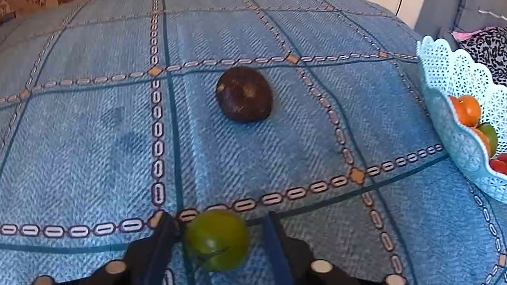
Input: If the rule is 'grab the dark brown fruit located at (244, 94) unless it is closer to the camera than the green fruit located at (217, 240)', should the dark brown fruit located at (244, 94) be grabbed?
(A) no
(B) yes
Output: B
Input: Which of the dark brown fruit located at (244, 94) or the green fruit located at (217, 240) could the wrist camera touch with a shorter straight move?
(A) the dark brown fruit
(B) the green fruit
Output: B
